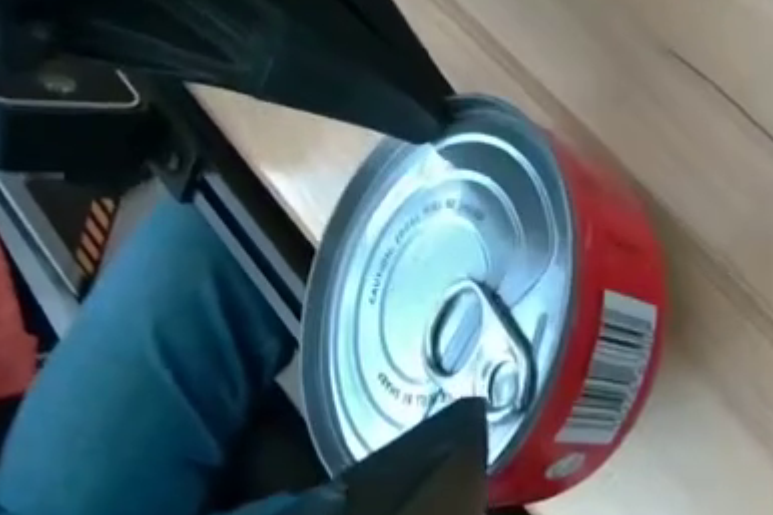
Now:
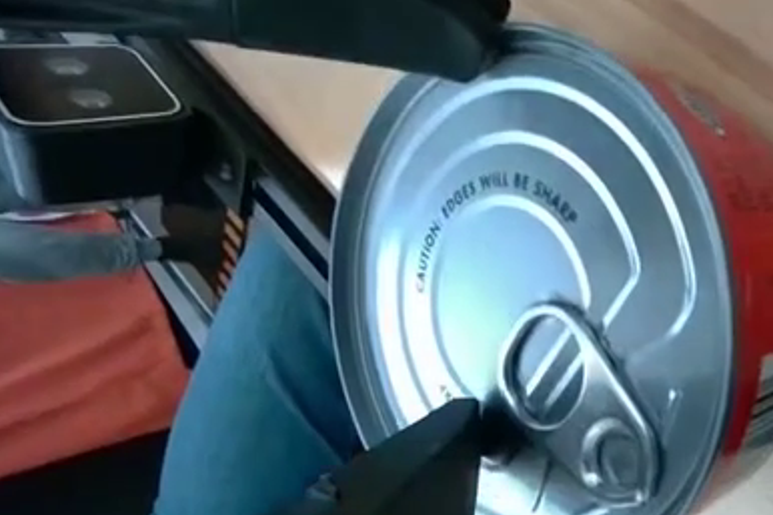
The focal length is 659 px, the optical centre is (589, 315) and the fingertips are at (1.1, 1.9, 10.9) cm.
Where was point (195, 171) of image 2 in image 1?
[140, 157]
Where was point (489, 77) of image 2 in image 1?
[441, 138]
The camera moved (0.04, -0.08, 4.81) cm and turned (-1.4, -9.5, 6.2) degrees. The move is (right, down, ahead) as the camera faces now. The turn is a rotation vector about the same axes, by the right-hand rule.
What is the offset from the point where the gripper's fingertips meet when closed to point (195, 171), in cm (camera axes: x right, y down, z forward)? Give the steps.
Match in image 1: (140, 157)
Lens distortion: small
Without the rotation = (140, 157) rotated by (1.4, 9.5, -6.2) degrees = (270, 195)
Shift in x = 270 - 195 = 75 px
Pixels from centre = 270 - 589 = -319 px
Depth = (focal length × move right - pixels from centre × move ahead) / shift = (659 × 0.04 - (-319) × 4.81) / 75 = (26.36 - (-1534.39)) / 75 = 1560.75 / 75 = 20.8 cm
Right of the camera ≈ -12.6 cm
Down from the camera ≈ -4.6 cm
Offset = (right, down, depth) - fingertips = (-12.6, -4.6, 20.8) - (1.1, 1.9, 10.9) = (-13.7, -6.5, 9.9) cm
Would closing now pinch that exact spot? no
